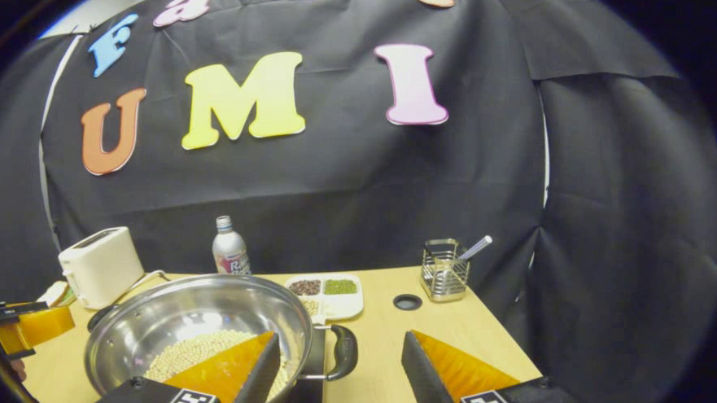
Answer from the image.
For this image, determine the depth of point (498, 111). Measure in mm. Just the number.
672
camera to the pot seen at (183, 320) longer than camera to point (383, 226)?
Nope.
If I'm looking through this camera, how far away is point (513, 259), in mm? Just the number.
761
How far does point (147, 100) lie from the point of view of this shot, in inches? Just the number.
22.7
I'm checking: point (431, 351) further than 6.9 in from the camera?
Nope.
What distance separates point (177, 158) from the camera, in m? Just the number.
0.627
